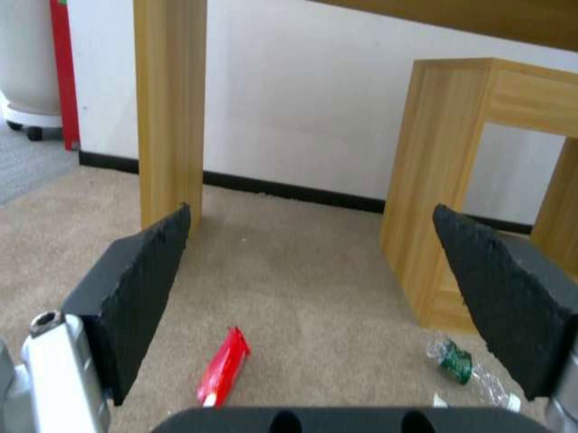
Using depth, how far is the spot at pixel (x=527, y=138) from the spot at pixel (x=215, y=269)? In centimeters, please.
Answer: About 131.8cm.
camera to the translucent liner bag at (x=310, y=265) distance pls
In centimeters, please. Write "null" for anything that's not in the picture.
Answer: null
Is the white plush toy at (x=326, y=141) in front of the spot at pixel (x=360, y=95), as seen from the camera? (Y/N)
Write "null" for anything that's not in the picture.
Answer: null
